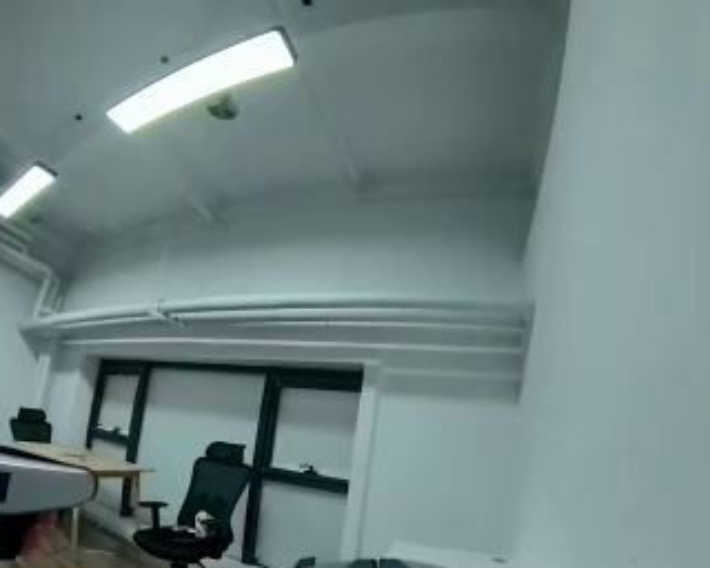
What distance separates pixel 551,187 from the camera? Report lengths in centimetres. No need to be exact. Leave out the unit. 141
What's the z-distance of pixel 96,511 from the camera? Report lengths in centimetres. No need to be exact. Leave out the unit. 261
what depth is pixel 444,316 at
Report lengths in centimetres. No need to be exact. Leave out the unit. 198
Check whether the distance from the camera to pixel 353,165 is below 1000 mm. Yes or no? no
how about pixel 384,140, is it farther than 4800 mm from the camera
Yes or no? no
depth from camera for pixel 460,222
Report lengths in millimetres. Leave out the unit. 2518
